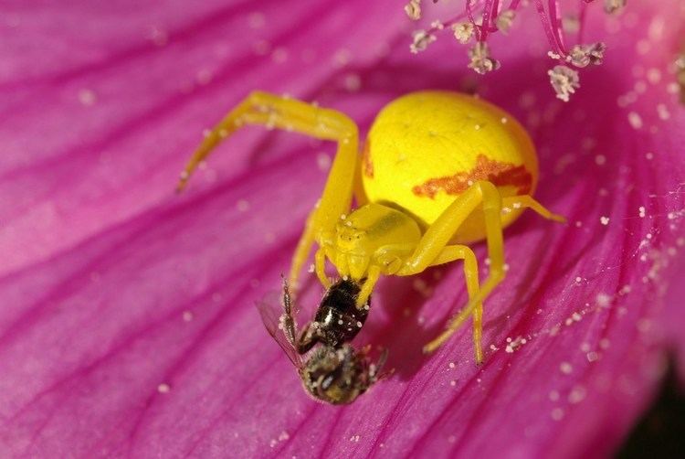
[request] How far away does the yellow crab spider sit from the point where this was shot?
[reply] 0.058 metres.
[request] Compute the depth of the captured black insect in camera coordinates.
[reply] 0.056 metres.
